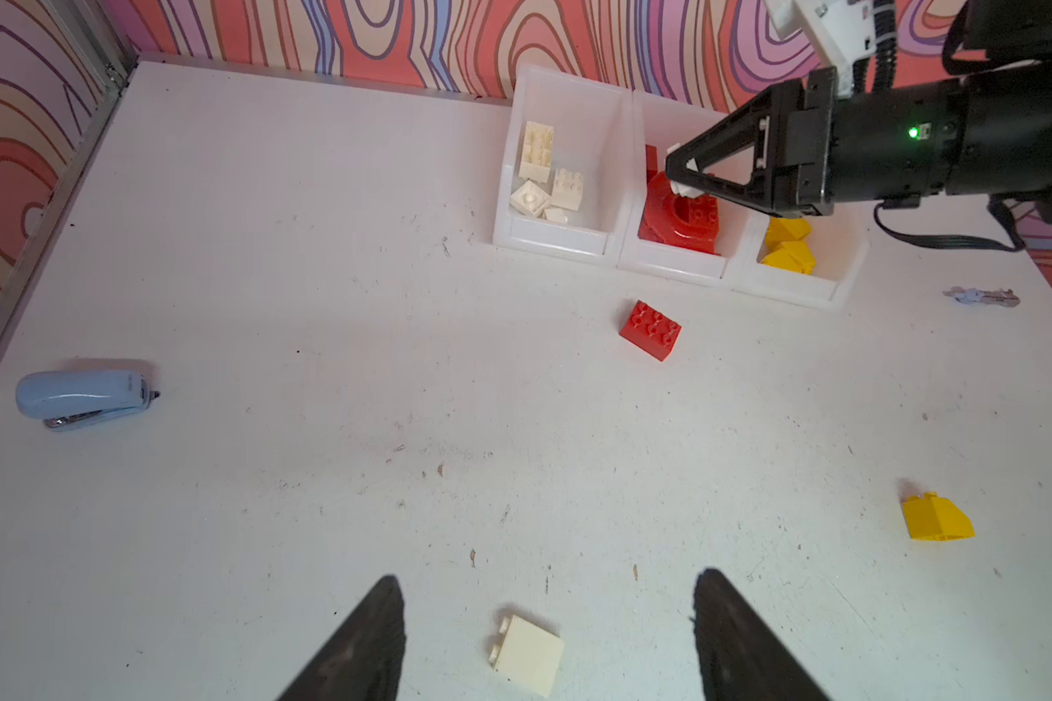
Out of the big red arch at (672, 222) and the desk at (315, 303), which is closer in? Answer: the desk
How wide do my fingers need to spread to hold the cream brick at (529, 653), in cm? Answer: 4.6 centimeters
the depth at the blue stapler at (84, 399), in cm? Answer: 28.6 centimeters
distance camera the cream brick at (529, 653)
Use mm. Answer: 288 millimeters
